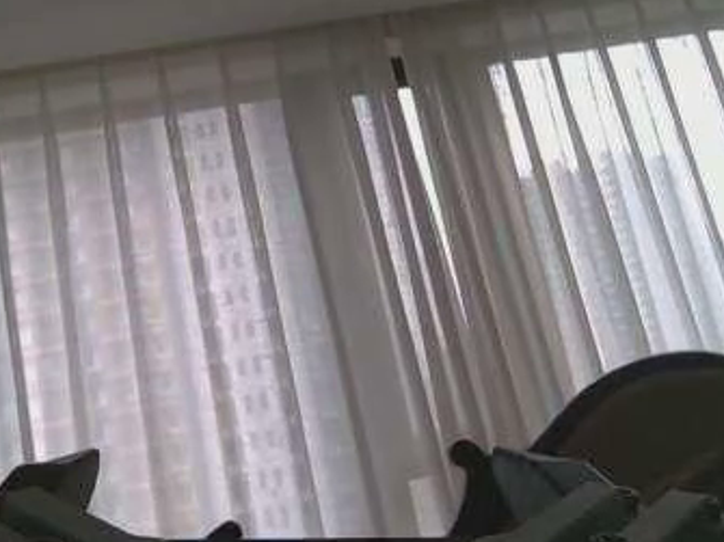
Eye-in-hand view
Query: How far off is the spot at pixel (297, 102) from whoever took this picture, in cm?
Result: About 270.2 cm.
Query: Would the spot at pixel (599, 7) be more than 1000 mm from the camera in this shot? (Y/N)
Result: Y.
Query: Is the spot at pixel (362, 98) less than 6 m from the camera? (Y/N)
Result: Y.
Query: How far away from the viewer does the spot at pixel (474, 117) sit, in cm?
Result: About 281.3 cm.
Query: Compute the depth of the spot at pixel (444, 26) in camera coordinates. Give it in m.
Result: About 2.876 m.
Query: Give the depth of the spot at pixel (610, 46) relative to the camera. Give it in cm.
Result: About 294.5 cm.
